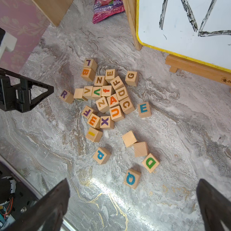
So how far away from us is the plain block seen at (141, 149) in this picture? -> 30.1 centimetres
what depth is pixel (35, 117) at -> 48.0 centimetres
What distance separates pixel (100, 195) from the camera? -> 33.9 centimetres
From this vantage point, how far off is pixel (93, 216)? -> 33.3 centimetres
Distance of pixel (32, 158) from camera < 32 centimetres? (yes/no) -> no
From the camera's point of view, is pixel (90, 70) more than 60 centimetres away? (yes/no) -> no
